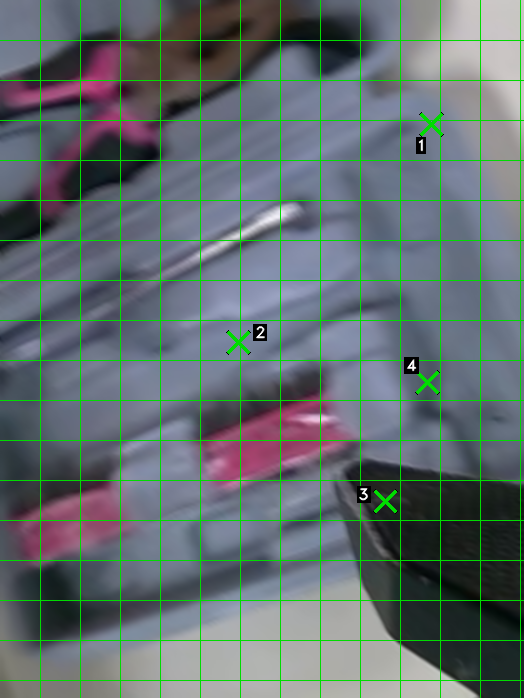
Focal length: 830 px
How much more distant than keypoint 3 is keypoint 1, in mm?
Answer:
129 mm
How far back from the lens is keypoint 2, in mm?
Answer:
257 mm
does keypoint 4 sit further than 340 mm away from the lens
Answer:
No
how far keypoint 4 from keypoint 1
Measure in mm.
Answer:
72 mm
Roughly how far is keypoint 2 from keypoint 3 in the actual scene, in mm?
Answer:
169 mm
